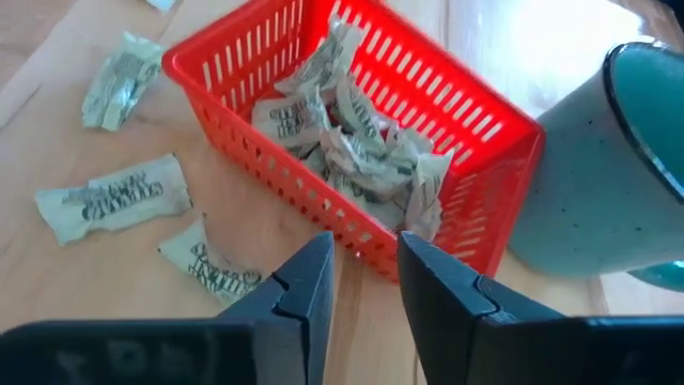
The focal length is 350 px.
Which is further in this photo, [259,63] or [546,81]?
[546,81]

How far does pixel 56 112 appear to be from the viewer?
0.540ft

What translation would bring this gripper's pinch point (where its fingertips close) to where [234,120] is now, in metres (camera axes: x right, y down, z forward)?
(-0.050, -0.045, 0.020)

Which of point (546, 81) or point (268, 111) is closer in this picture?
point (268, 111)

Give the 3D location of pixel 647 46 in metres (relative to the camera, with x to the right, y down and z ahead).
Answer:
(0.156, -0.073, 0.176)

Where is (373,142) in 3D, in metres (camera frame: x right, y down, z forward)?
(0.018, -0.026, 0.188)

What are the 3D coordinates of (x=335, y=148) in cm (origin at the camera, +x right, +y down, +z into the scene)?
(-0.2, -2.0, 16.0)

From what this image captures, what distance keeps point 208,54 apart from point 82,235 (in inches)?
3.63

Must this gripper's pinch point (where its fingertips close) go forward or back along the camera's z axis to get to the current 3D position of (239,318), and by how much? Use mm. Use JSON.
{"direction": "back", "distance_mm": 52}

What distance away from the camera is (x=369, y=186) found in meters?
0.17

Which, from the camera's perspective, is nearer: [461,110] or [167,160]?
[167,160]

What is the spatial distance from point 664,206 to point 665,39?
0.44m

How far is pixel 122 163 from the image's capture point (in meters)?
0.16

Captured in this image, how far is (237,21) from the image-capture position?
15.1 centimetres

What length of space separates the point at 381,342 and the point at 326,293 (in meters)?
0.10

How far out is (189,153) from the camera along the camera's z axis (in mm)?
177

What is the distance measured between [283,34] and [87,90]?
103 mm

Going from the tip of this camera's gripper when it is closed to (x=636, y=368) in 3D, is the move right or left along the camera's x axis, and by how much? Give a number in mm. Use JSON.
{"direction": "right", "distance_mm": 21}

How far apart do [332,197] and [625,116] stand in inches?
4.77

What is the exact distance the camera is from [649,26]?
1.397 feet

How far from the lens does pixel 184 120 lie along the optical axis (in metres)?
0.18

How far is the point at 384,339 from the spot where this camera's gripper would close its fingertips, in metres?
0.08

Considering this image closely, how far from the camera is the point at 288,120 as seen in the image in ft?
0.60

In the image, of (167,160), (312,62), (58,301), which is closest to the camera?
(58,301)

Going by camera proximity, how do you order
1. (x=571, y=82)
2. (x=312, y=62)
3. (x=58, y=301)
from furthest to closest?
(x=571, y=82) > (x=312, y=62) > (x=58, y=301)

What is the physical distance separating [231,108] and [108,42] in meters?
0.08

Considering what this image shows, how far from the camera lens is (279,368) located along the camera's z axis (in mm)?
40
